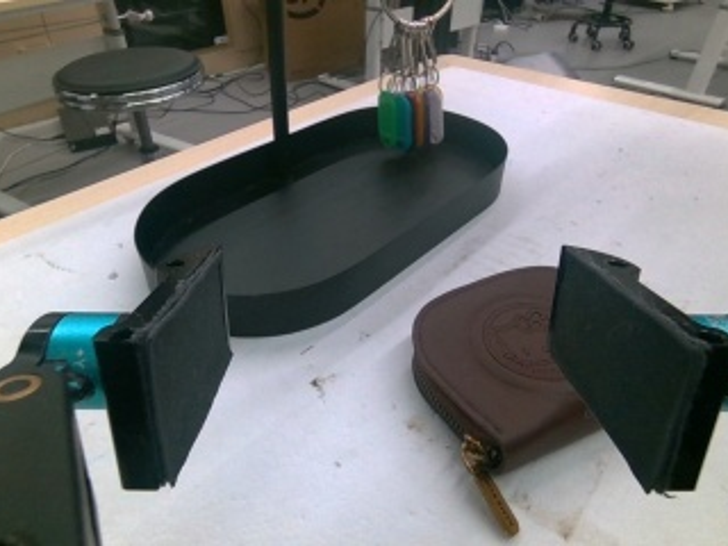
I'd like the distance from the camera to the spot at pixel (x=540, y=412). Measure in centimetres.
19.7 centimetres.

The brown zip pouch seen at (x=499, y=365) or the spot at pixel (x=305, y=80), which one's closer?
The brown zip pouch seen at (x=499, y=365).

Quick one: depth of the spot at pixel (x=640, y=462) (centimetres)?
8.0 centimetres.

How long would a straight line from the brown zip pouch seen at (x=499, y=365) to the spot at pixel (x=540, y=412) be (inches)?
1.1 inches.

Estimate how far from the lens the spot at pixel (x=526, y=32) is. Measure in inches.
128.9 inches.

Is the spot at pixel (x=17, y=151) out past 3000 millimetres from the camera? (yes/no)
No.

